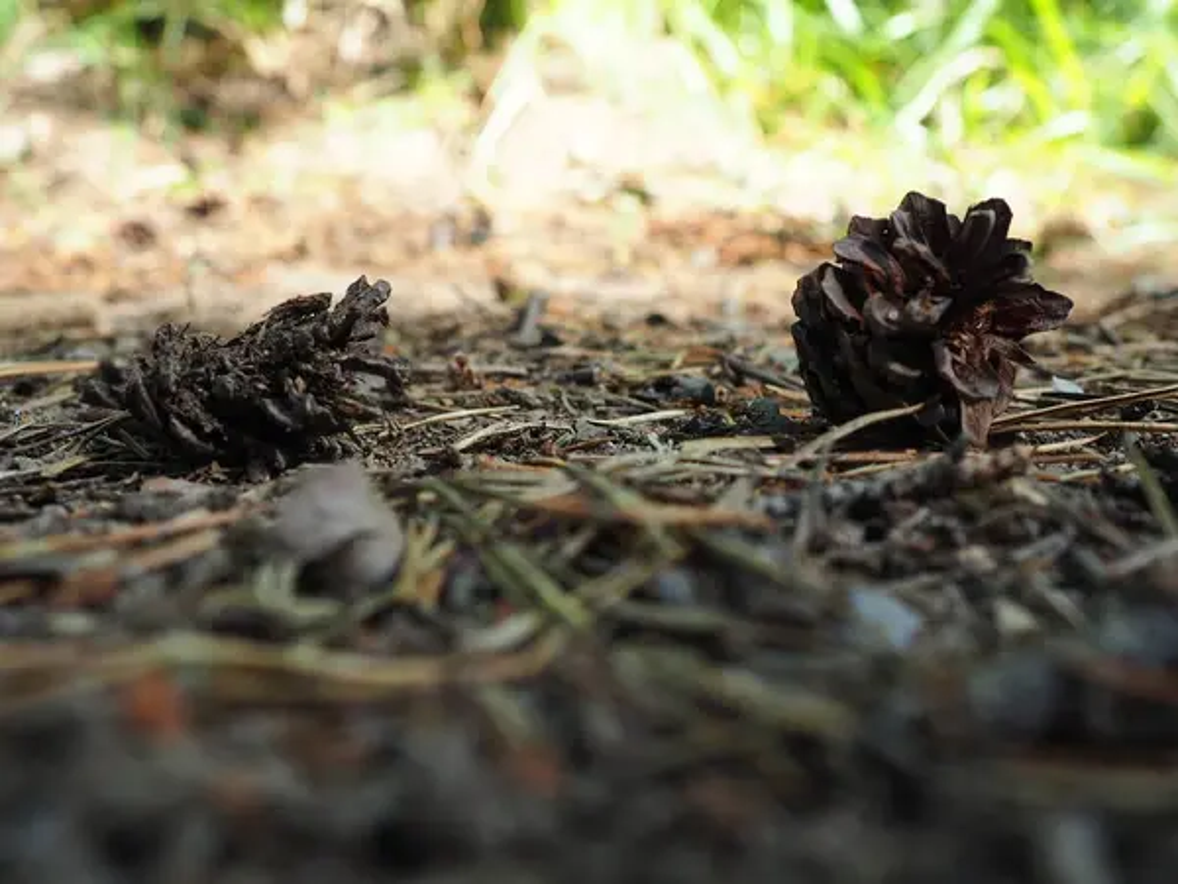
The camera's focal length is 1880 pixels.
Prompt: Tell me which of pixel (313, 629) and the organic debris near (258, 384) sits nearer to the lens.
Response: Pixel (313, 629).

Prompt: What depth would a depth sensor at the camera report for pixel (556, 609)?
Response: Approximately 21.5 cm.

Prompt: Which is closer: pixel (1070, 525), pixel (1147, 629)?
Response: Pixel (1147, 629).

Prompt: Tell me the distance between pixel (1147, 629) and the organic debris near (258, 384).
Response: Approximately 14.6 cm.

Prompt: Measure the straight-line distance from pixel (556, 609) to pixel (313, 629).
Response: Approximately 2.8 cm.

